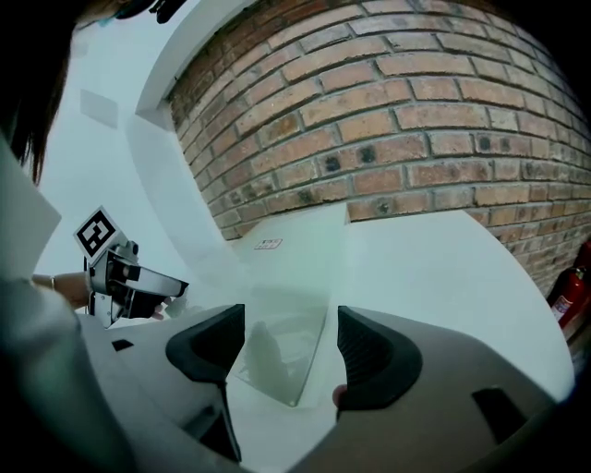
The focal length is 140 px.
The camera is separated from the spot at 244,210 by 44 cm.
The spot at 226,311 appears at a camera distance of 7 cm.
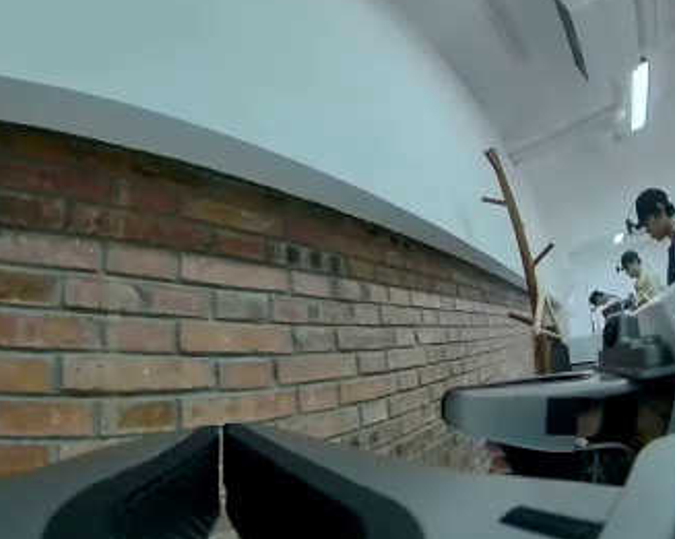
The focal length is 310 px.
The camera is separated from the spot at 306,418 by 57 cm.
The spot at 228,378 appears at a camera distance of 47 cm.
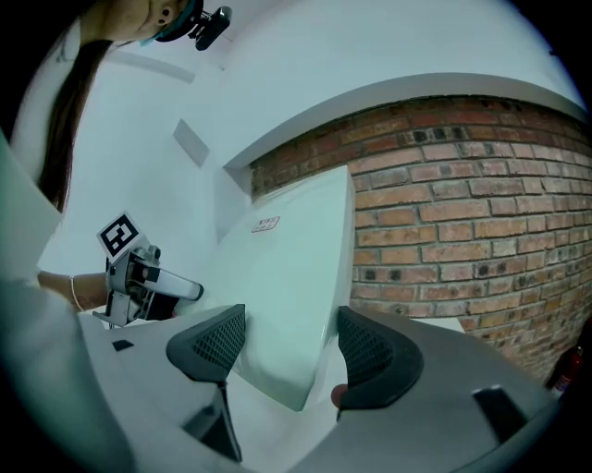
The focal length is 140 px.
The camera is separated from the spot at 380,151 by 35 cm.
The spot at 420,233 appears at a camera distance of 31 cm.
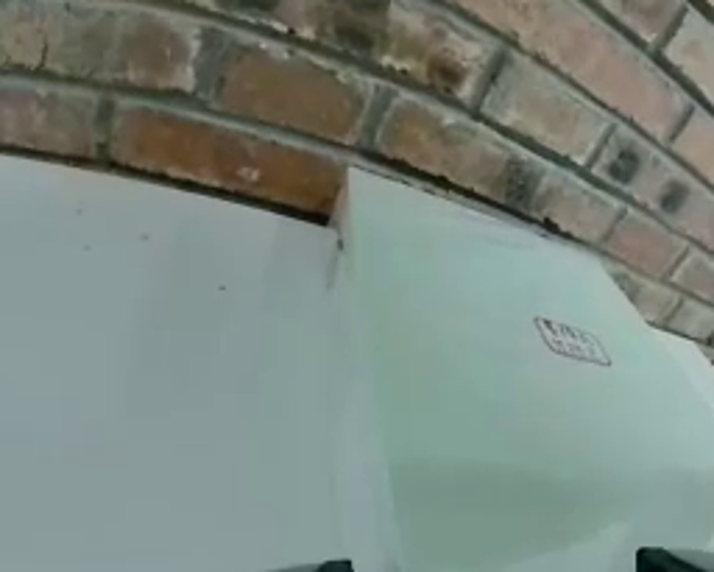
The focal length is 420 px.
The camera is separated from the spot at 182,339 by 21 cm.
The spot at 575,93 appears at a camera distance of 29 cm.
